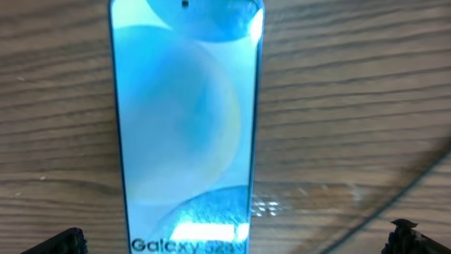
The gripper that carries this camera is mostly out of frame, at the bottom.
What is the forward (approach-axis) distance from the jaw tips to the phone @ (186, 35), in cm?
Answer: 8.1 cm
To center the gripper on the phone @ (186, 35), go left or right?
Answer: left
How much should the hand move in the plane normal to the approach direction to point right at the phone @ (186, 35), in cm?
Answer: left: 2.0 cm, up: 5.5 cm
